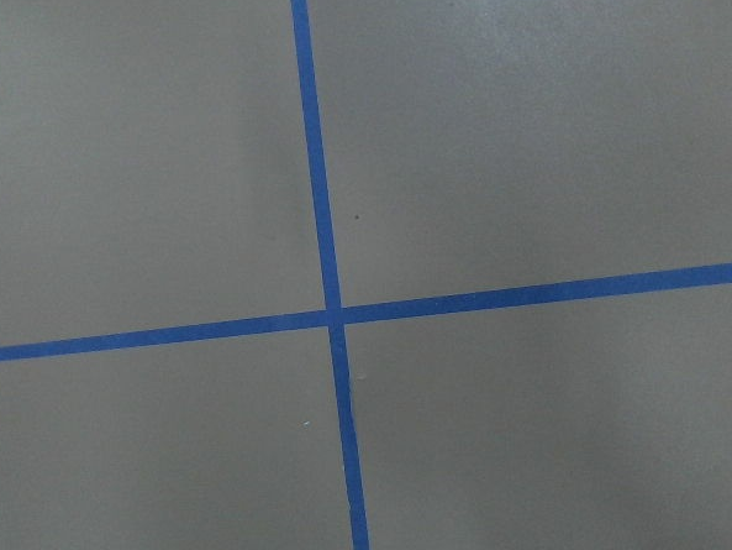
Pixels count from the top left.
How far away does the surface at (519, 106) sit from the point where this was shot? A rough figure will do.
32cm

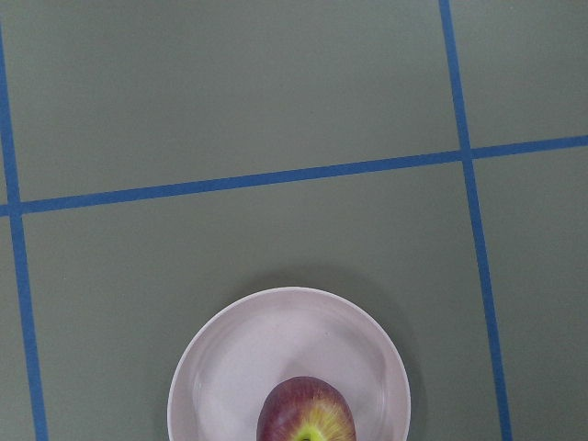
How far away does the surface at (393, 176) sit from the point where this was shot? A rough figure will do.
39cm

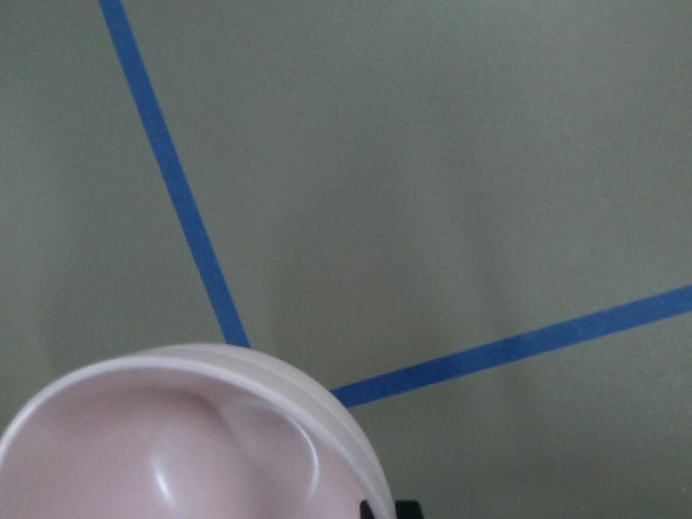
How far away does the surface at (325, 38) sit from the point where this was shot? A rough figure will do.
20cm

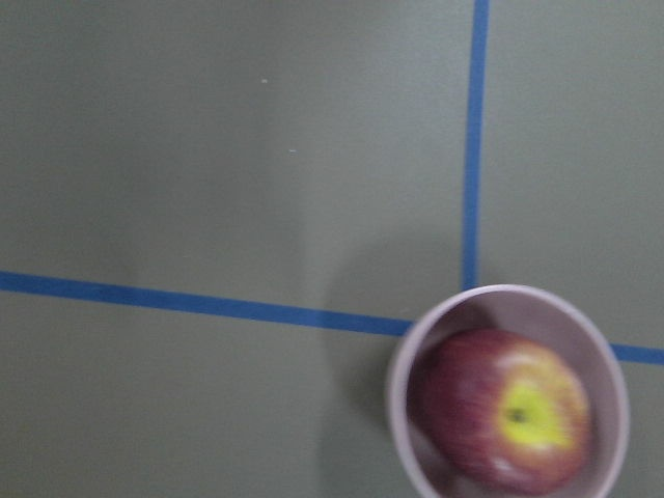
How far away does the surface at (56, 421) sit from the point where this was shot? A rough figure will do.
25cm

